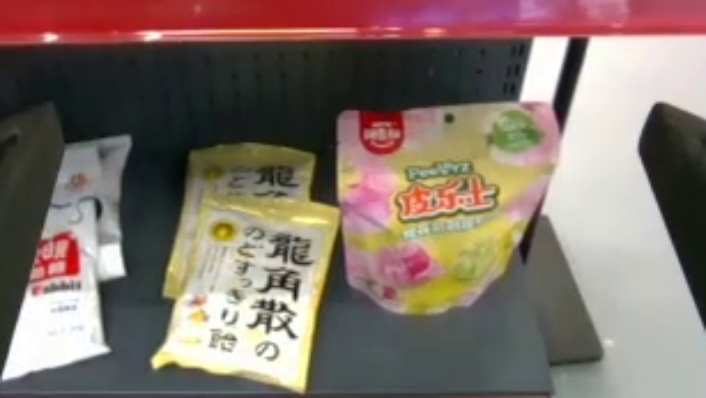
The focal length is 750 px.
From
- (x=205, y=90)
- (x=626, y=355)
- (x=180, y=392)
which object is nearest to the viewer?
(x=180, y=392)

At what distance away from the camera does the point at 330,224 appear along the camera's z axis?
737 millimetres

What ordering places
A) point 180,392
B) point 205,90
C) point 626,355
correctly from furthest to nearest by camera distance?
point 626,355 > point 205,90 > point 180,392

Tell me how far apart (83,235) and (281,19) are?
432 mm

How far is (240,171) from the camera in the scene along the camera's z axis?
30.79 inches

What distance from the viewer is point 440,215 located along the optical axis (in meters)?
0.621

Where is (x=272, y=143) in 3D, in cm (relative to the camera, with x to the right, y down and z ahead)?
(-8.7, -5.9, 82.0)

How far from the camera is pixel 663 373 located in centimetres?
123.8

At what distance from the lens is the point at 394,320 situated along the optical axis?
2.264ft

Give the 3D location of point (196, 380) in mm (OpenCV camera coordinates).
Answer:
(-131, 152, 639)

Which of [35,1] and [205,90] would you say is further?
[205,90]

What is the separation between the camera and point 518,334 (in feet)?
2.265

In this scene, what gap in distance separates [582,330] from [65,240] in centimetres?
86.3

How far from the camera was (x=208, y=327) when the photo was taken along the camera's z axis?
651 millimetres

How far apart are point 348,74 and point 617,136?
3.180 ft

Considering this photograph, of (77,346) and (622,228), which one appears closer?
(77,346)

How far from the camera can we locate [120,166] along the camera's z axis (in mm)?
772

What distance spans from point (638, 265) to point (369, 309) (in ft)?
2.716

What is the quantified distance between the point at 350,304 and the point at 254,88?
0.797 feet

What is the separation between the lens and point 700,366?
4.102ft

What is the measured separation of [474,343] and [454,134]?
0.665 ft

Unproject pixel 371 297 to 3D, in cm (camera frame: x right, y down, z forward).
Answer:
(1.6, 9.0, 70.0)

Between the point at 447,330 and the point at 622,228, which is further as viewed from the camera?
the point at 622,228
